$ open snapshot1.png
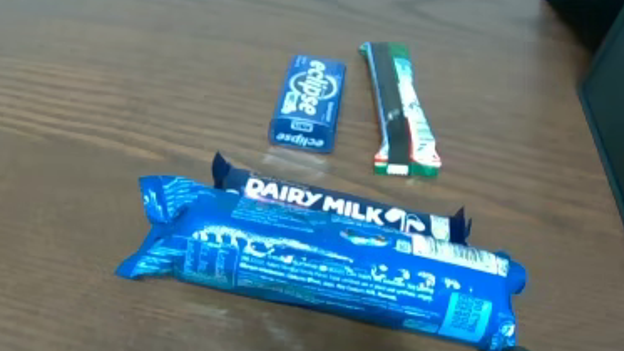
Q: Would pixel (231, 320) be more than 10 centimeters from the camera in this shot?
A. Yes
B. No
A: A. Yes
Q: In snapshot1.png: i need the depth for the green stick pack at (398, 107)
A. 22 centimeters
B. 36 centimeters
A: B. 36 centimeters
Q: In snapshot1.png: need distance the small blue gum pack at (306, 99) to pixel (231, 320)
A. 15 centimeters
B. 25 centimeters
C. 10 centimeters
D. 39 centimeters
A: A. 15 centimeters
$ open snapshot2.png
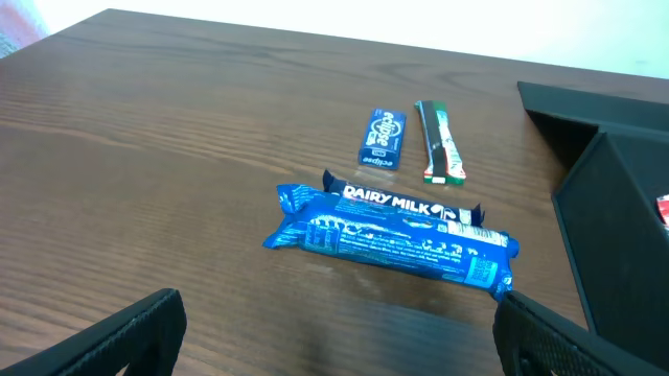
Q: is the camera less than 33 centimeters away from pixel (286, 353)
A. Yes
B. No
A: A. Yes
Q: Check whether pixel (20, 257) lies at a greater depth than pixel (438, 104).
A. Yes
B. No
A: B. No
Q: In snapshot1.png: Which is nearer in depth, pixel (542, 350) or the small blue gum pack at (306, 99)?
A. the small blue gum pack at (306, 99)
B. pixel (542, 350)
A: B. pixel (542, 350)
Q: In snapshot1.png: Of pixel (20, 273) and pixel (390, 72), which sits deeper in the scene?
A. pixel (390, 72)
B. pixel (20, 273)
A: A. pixel (390, 72)
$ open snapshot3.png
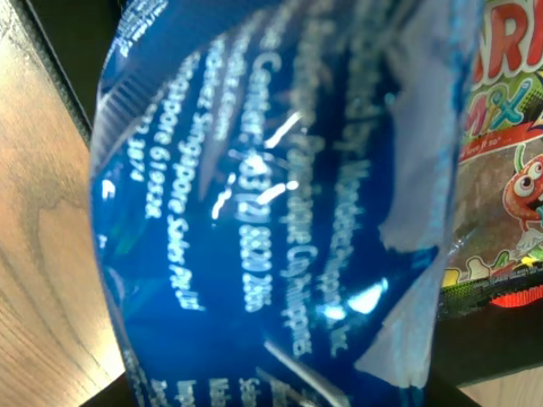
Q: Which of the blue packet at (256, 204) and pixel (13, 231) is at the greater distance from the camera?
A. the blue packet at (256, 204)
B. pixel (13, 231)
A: B. pixel (13, 231)
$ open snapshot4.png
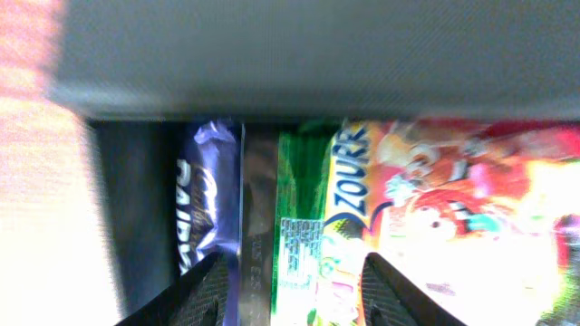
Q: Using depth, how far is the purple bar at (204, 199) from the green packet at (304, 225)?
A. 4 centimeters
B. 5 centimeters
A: A. 4 centimeters
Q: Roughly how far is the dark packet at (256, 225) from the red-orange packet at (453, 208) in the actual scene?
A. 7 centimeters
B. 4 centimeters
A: A. 7 centimeters
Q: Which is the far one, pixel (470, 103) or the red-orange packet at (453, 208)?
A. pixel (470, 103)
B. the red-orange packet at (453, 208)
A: B. the red-orange packet at (453, 208)
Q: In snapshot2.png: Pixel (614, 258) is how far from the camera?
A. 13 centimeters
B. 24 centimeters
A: B. 24 centimeters
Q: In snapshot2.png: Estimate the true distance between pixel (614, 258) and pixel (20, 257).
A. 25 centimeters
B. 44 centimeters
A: B. 44 centimeters
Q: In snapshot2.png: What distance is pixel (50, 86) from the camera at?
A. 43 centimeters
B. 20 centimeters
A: A. 43 centimeters
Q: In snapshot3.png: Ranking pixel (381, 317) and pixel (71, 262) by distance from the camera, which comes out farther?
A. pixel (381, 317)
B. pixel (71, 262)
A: B. pixel (71, 262)
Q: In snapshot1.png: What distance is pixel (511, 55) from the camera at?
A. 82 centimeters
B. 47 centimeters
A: B. 47 centimeters
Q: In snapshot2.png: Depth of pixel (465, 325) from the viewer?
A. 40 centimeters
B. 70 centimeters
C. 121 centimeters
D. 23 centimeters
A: D. 23 centimeters
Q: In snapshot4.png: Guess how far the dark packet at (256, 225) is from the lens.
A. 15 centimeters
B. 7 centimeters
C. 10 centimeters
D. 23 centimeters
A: C. 10 centimeters
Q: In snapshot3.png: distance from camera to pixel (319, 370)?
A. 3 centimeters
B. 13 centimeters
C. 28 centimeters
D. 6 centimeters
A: D. 6 centimeters
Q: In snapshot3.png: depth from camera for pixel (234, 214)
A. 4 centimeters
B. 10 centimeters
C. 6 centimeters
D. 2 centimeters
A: C. 6 centimeters
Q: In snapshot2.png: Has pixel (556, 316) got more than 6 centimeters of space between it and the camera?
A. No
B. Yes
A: B. Yes
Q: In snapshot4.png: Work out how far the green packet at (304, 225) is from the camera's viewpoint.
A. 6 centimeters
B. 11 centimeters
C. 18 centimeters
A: B. 11 centimeters
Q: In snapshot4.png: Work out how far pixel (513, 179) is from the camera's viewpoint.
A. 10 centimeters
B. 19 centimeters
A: A. 10 centimeters
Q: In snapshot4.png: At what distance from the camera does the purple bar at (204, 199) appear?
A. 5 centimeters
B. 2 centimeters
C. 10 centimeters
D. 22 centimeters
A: C. 10 centimeters
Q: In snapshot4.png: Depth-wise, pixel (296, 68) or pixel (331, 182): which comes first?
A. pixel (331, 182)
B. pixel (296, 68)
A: B. pixel (296, 68)
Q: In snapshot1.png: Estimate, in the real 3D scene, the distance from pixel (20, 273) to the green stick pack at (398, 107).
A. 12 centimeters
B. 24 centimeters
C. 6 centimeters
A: B. 24 centimeters
